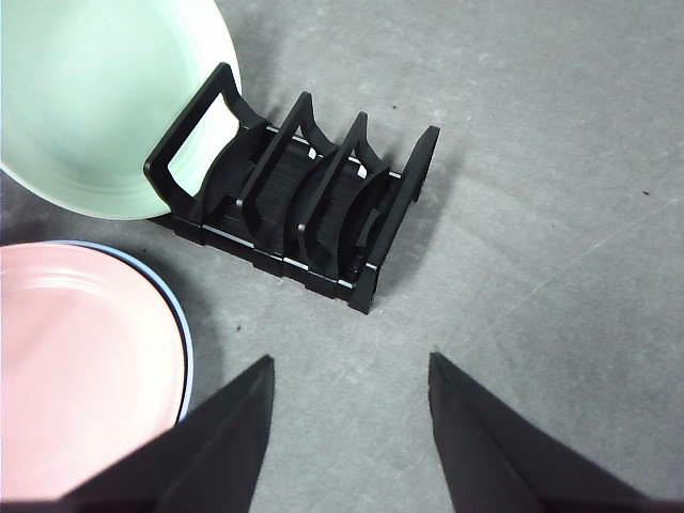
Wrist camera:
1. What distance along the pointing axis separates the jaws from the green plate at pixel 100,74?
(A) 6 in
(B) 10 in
(B)
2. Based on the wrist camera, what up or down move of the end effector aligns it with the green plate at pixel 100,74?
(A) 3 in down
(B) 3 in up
(B)
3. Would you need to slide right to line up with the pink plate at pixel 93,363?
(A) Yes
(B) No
(B)
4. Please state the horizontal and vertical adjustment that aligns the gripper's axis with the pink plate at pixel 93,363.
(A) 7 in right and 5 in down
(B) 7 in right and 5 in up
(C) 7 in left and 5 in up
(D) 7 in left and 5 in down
(D)
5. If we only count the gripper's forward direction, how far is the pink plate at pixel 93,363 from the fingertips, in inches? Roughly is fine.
7 in
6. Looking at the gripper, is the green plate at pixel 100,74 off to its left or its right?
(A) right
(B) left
(B)
